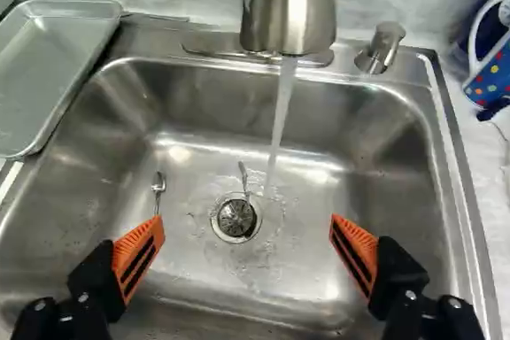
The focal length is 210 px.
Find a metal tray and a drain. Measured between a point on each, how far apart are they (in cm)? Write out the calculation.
Metal tray: pixel (16, 85), depth ~ 33.5 cm
Drain: pixel (235, 218), depth ~ 46.3 cm
Gap in the image plane ~ 43.6 cm
Depth gap = 46.3 - 33.5 = 12.8 cm
Total distance = sqrt(gap in the image plane**2 + depth gap**2) = sqrt(43.6**2 + 12.8**2) = 45.4 cm
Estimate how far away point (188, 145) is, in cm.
50.5
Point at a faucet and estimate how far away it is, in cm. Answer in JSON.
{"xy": [289, 8], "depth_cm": 11.5}
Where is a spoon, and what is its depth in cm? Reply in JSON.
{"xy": [159, 181], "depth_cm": 47.7}
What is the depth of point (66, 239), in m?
0.33
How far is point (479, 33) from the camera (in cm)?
28.0
